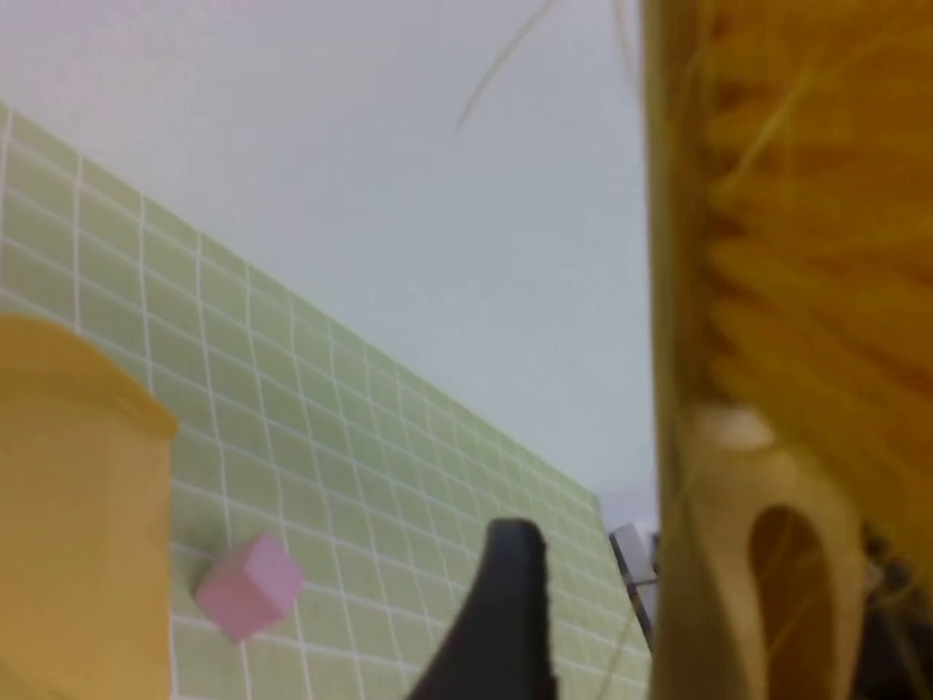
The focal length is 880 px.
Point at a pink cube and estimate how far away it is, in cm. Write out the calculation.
Pixel: (248, 586)
Endpoints: (213, 620), (289, 557)
Span in pixels = √((289 − 213)² + (620 − 557)²) = 99 px
Actual span ≈ 4.8 cm
Depth = focal length × actual span / span in pixels = 880 × 4.8 / 99 = 42.7 cm
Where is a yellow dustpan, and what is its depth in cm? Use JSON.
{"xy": [73, 511], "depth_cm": 40.5}
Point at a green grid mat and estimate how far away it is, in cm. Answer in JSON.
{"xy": [336, 423], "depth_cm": 66.2}
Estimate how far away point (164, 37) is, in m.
0.519
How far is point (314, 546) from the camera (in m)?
0.554
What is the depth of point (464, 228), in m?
0.706
